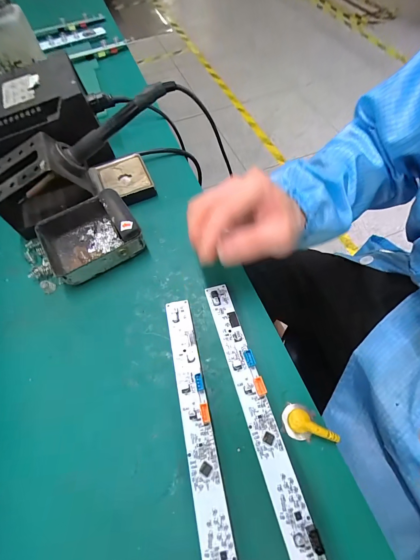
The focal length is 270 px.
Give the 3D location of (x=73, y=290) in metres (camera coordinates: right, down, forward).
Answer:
(-0.141, 0.010, 0.278)

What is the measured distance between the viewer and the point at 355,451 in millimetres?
368

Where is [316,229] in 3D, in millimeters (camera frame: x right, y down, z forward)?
(104, -49, 263)

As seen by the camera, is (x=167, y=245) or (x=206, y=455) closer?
(x=206, y=455)

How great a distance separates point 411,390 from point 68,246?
1.420 feet

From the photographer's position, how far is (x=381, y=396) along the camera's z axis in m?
0.336

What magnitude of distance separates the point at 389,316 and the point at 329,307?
0.444 feet

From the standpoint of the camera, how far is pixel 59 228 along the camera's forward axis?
30.1 cm

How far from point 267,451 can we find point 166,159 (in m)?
0.348

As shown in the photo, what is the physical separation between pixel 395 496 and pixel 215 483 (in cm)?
30.6

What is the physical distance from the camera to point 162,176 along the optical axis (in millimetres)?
349

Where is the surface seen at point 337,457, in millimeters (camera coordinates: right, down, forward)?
(95, 132, 201)

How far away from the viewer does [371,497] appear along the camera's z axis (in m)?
0.345

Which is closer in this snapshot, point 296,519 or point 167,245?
point 296,519

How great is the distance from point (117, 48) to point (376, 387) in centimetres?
71.3

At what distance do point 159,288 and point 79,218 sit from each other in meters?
0.128

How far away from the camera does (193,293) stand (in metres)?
0.270

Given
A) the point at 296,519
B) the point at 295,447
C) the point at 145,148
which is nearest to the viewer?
the point at 296,519

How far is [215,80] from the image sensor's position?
176.1cm

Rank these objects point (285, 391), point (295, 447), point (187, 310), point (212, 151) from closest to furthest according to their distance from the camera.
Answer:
point (295, 447) → point (285, 391) → point (187, 310) → point (212, 151)

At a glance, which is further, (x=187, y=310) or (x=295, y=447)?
(x=187, y=310)

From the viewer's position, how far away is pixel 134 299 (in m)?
0.268

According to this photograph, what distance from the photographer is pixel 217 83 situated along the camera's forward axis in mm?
1757
